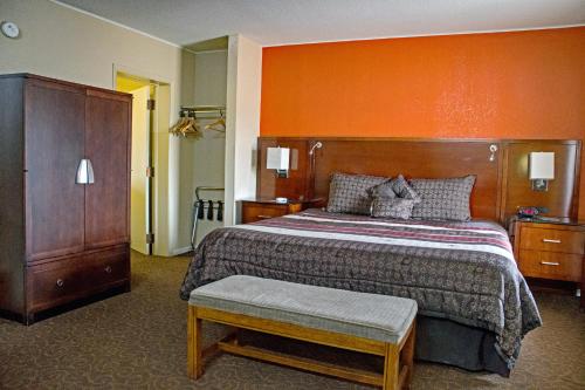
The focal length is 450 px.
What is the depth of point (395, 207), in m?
3.945
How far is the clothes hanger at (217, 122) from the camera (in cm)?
530.9
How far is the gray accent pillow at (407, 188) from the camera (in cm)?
410.9
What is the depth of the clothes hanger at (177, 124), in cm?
514.8
